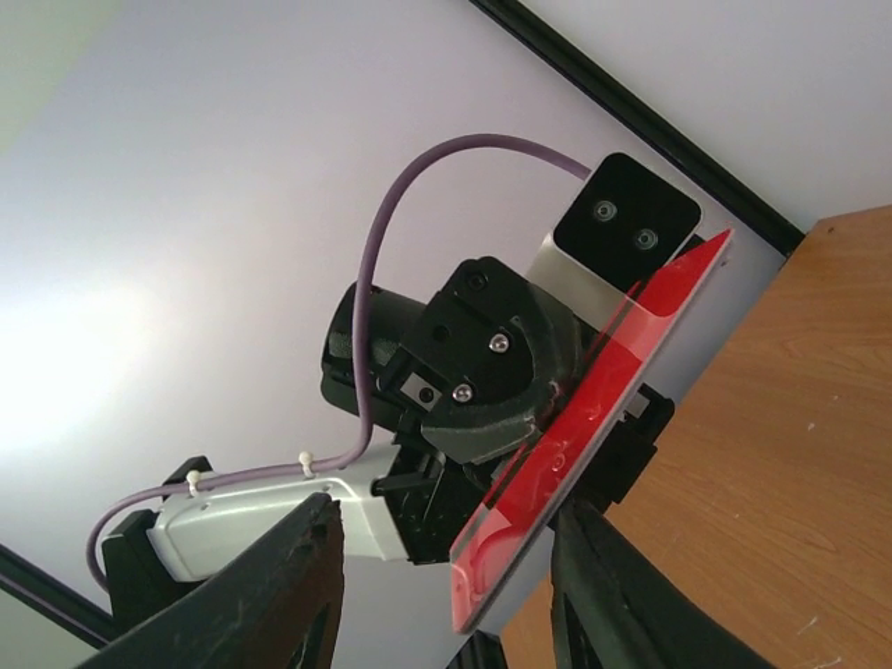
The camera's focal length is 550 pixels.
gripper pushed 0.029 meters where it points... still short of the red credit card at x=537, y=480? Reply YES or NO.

NO

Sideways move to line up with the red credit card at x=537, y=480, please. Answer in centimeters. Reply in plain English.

The side-to-side move that centers the gripper on the red credit card at x=537, y=480 is 1.6 centimeters right.

